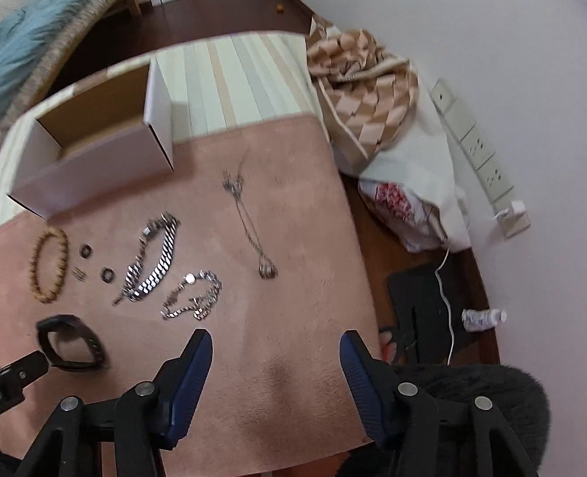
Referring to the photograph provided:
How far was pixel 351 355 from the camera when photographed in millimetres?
96

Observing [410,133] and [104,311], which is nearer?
[104,311]

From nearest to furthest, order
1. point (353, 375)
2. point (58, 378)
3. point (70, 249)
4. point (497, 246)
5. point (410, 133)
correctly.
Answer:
1. point (353, 375)
2. point (58, 378)
3. point (70, 249)
4. point (497, 246)
5. point (410, 133)

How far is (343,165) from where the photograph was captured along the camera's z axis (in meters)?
0.704

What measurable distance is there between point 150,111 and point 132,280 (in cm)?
14.8

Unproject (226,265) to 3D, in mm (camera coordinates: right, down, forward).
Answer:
(-55, 21, 219)

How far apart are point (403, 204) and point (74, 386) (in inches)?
25.04

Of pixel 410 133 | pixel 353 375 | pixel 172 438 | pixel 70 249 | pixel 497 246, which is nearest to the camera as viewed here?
pixel 172 438

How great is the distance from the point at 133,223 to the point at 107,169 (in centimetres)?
6.0

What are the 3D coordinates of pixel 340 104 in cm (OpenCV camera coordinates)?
(12.7, -35.2, 64.9)

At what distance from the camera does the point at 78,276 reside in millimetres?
203

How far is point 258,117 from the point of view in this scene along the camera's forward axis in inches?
11.03

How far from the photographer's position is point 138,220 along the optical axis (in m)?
0.228

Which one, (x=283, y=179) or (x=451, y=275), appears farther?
(x=451, y=275)

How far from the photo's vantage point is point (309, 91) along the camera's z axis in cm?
31.5

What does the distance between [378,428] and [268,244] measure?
179mm

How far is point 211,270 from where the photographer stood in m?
0.216

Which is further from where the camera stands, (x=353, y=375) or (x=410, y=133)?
(x=410, y=133)

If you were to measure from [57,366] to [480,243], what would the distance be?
33.27 inches

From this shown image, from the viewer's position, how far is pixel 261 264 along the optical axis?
220 mm

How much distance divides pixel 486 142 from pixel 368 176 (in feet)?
1.067

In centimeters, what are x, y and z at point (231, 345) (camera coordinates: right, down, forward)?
(-4.8, 8.2, 19.6)

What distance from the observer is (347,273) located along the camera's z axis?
22.4 centimetres
